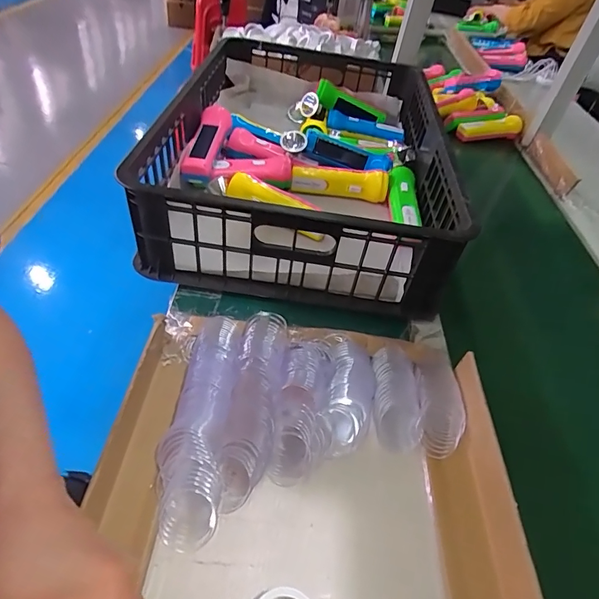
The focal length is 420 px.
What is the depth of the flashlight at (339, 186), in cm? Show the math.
Edges: (292, 178), (388, 187)
Real size: about 15.9 cm
Size in the image = sqrt((388 - 292)^2 + (187 - 178)^2) = 96 px
Depth = focal length * real size / size in the image = 420 * 15.9 / 96 = 69.6 cm
